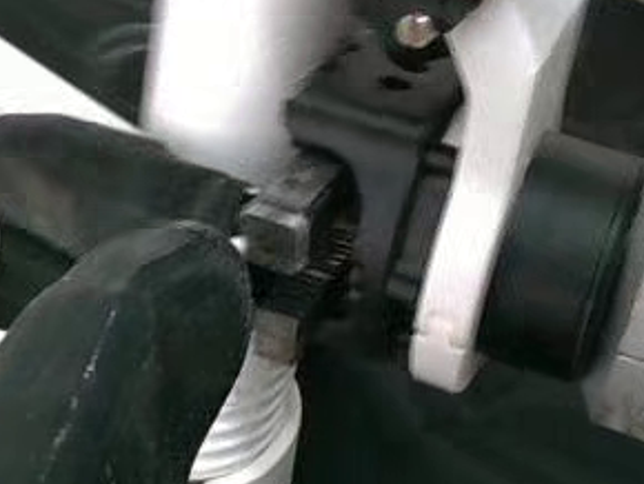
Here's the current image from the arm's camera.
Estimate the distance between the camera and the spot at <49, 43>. roughly 49.6 cm
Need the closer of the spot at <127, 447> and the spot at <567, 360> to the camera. the spot at <127, 447>
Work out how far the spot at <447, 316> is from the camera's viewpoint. roughly 15.9 cm
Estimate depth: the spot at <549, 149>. roughly 15.7 cm
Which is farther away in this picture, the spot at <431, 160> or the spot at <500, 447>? the spot at <500, 447>
